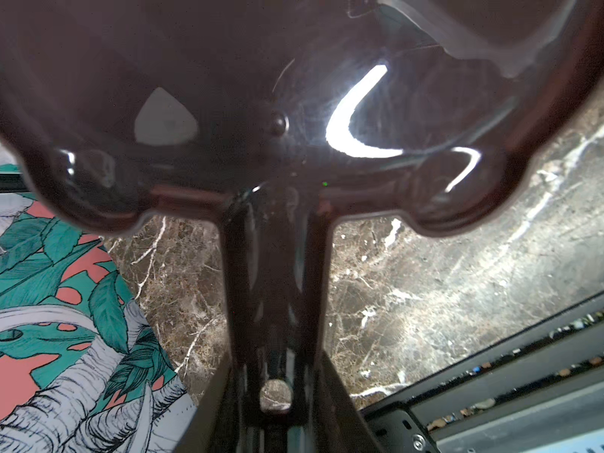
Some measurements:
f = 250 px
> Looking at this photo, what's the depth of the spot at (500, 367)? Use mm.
282 millimetres
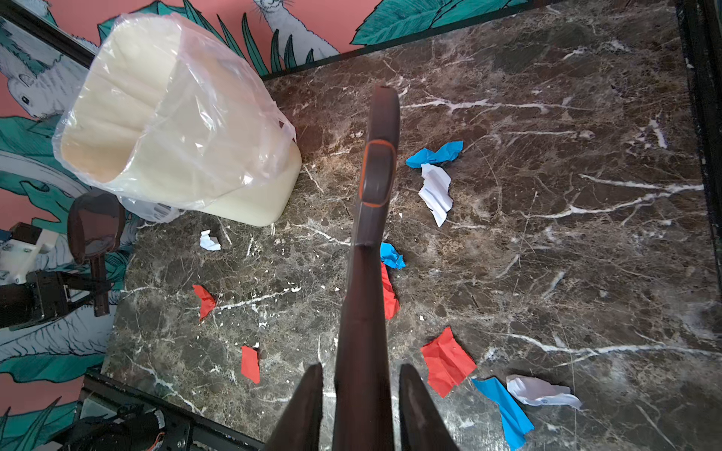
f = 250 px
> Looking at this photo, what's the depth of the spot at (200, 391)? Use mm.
512 millimetres
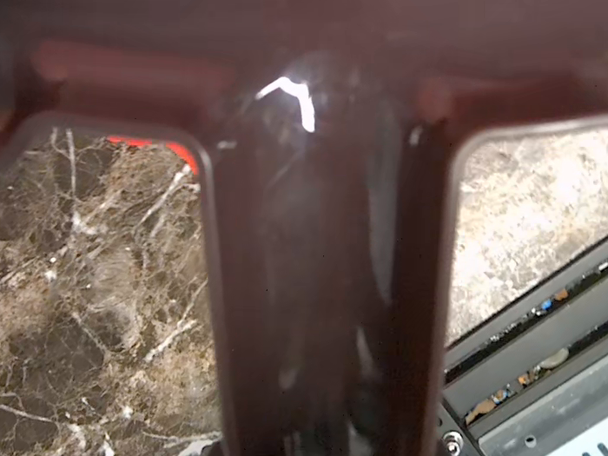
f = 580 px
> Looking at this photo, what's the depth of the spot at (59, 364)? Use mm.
443 millimetres
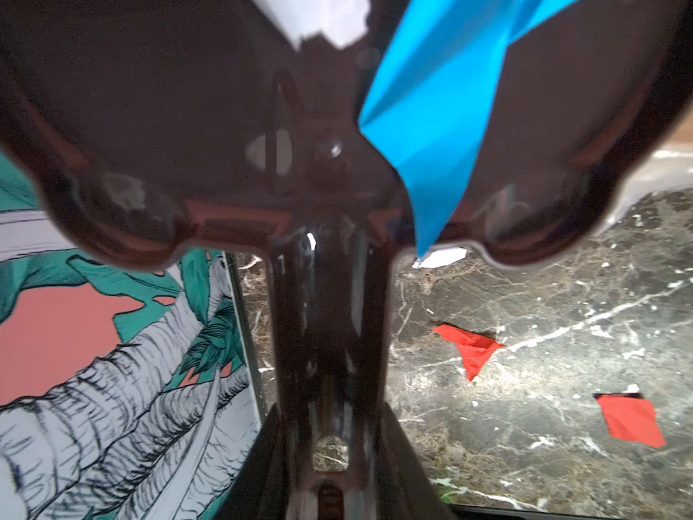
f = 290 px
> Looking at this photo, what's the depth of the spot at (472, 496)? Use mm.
408 millimetres
